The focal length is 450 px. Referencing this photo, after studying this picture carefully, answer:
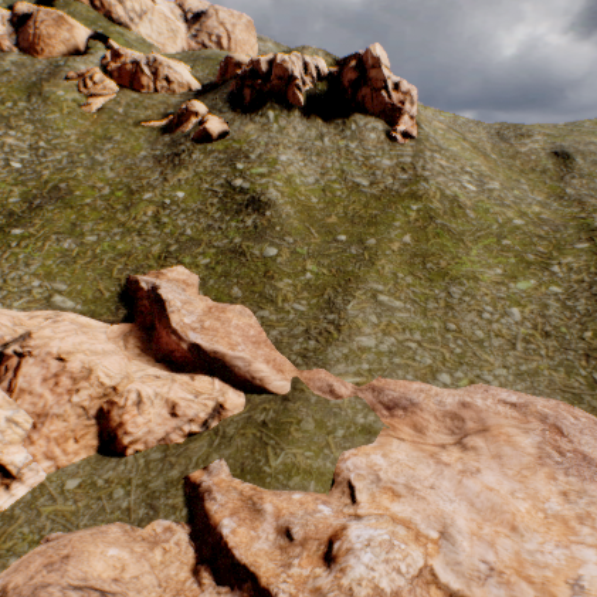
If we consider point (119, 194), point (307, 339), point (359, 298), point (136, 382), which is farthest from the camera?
point (119, 194)

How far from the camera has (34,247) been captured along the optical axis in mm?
42478

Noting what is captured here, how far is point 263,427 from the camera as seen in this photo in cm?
2499

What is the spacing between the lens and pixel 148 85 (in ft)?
236

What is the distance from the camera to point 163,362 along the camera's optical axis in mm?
30689

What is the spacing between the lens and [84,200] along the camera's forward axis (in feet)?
161

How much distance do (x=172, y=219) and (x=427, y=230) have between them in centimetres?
2411

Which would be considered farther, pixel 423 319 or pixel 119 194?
pixel 119 194

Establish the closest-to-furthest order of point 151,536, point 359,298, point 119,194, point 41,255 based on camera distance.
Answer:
1. point 151,536
2. point 359,298
3. point 41,255
4. point 119,194

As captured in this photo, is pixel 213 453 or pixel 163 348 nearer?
pixel 213 453

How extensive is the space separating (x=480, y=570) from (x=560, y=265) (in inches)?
1120

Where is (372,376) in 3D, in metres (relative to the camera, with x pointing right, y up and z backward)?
(4.62, -4.88, -27.36)

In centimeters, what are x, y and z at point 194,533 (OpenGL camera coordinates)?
(-464, -1071, -2011)

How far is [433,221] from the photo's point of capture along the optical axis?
42.4 meters

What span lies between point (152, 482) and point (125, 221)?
29280 millimetres

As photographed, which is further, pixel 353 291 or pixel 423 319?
pixel 353 291

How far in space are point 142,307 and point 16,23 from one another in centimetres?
6590

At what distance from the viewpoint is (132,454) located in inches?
1002

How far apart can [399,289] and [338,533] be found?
21.1 meters

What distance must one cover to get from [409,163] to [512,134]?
3133cm

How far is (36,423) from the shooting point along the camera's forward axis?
85.9ft

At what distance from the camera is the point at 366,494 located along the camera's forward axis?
66.2ft

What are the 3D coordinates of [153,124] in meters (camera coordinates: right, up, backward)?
(-18.13, 21.98, -64.01)
